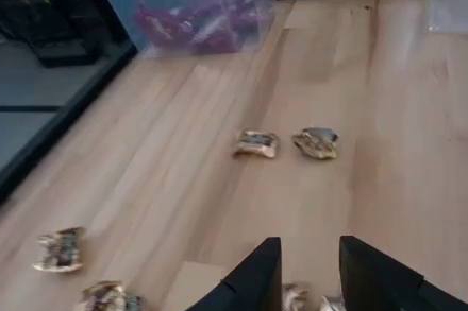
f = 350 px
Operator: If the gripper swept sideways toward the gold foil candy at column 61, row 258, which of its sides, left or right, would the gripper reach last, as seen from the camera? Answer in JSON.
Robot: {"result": "left"}
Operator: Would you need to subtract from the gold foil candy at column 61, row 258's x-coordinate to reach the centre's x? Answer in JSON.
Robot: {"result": "no"}
